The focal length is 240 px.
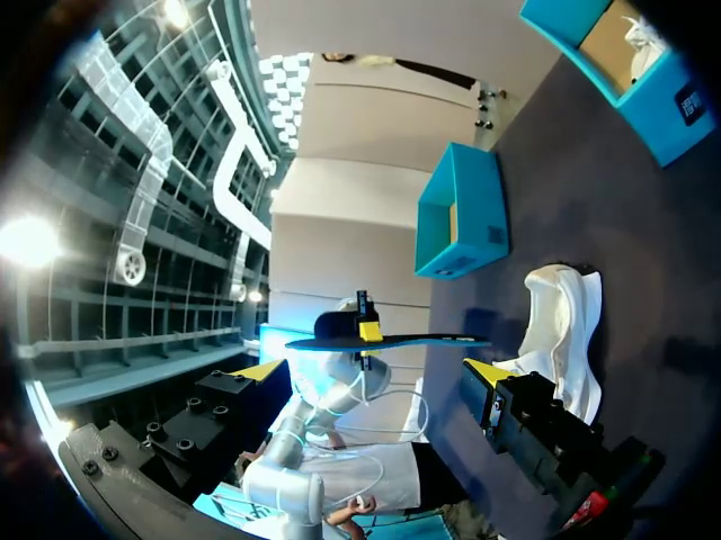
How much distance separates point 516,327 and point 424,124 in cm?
223.3

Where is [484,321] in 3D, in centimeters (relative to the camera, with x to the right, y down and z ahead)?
(28.4, 11.6, 56.9)

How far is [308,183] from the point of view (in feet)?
6.292

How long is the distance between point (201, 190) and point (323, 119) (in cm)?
463.9

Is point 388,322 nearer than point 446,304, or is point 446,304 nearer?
point 446,304

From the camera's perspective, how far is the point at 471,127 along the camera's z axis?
197.1 cm

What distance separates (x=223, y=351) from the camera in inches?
233.97

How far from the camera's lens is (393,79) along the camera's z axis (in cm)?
172.2

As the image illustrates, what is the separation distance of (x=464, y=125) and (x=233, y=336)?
8276 mm

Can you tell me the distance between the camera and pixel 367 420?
6.643 ft

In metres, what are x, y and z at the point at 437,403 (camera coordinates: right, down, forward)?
(0.230, 0.473, 0.777)

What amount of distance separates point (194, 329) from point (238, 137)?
17.498ft

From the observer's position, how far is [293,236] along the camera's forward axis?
185.1cm

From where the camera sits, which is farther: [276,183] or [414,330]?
[276,183]

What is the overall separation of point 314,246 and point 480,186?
1.574 metres

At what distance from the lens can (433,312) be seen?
3.282ft

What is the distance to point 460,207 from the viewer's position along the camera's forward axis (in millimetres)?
491

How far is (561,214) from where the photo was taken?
0.318 metres

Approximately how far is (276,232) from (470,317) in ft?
5.527

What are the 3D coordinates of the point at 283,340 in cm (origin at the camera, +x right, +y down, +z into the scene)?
(-72.4, 49.6, 170.7)

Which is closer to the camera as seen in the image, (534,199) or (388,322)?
(534,199)

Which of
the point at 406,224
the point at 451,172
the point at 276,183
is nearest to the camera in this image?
the point at 451,172

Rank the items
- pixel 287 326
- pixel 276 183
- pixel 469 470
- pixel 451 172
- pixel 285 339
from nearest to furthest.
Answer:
1. pixel 469 470
2. pixel 451 172
3. pixel 285 339
4. pixel 287 326
5. pixel 276 183
